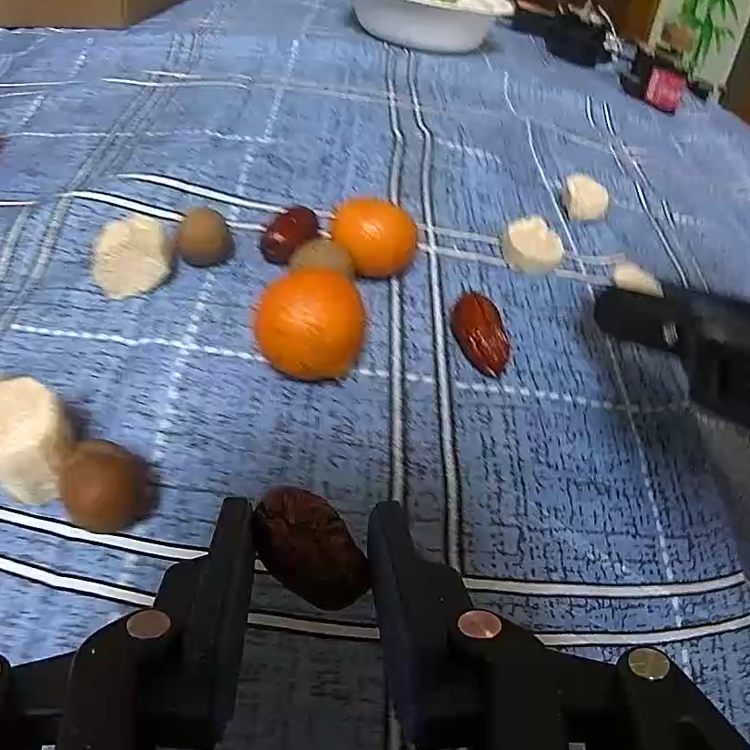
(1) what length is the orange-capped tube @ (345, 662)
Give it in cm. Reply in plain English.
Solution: I'd need a view that shows the orange-capped tube, and this one doesn't.
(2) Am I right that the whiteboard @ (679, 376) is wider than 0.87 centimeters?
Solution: I don't see a whiteboard.
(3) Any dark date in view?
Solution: Yes
